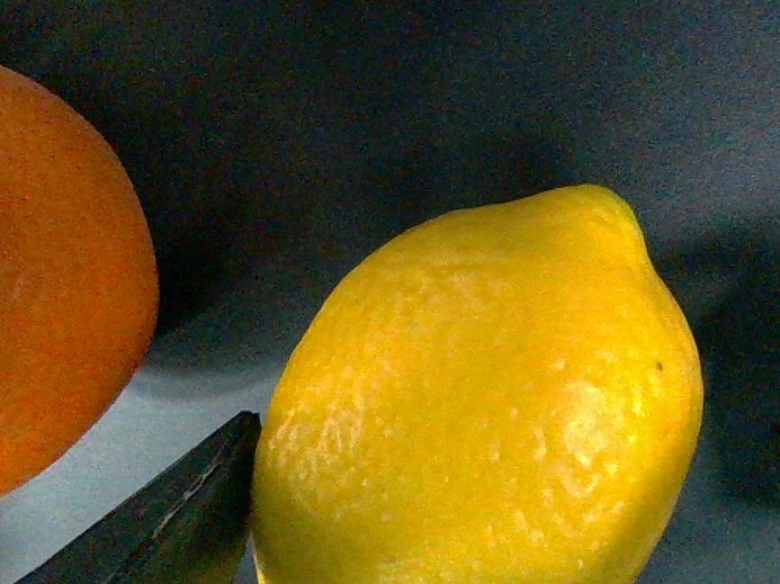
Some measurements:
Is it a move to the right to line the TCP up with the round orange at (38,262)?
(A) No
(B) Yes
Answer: A
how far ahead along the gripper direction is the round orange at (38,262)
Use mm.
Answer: 15 mm
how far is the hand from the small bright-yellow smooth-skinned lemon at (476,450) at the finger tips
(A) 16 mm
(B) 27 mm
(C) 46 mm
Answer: B
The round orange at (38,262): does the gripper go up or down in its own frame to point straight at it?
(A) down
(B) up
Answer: B
